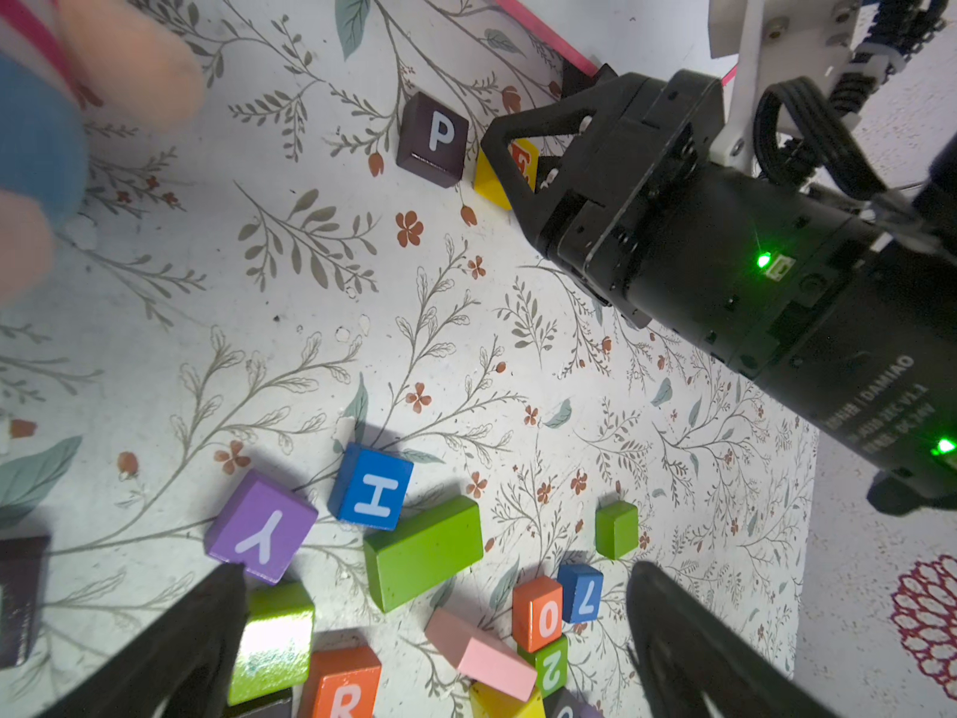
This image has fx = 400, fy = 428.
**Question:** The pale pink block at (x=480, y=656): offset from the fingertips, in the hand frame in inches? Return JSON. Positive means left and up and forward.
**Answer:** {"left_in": -0.6, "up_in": -4.7, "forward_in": 1.9}

